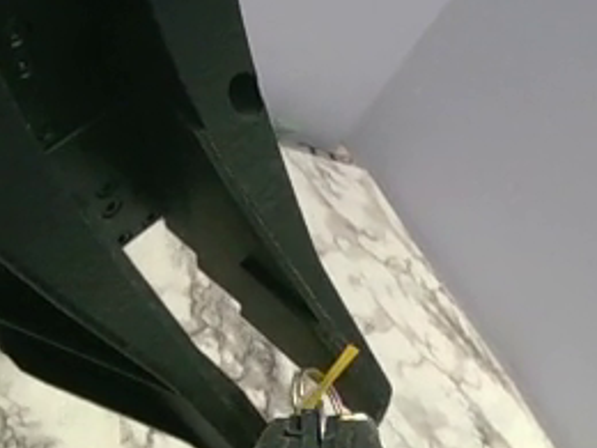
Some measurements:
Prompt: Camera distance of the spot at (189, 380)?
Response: The distance from the camera to the spot at (189, 380) comes out to 18.3 centimetres.

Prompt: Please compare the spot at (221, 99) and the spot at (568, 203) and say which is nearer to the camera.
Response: Comparing the spot at (221, 99) with the spot at (568, 203), the nearer to the camera is the spot at (221, 99).

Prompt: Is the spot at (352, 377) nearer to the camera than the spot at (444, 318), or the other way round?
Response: Out of the spot at (444, 318) and the spot at (352, 377), closest to the camera is the spot at (352, 377).

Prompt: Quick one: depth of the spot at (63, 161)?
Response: In camera coordinates, the spot at (63, 161) has a depth of 20.0 centimetres.

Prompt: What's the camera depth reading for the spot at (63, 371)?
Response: In camera coordinates, the spot at (63, 371) has a depth of 21.1 centimetres.

